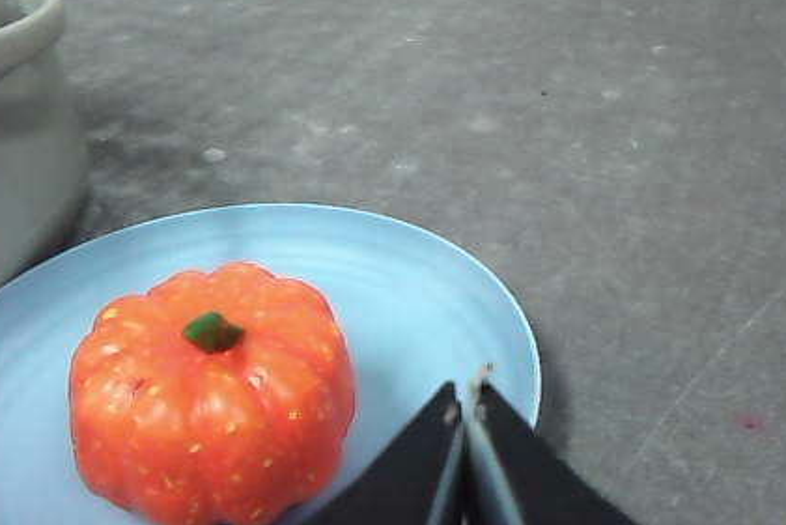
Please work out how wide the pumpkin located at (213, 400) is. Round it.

8 cm

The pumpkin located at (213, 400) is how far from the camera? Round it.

22 cm

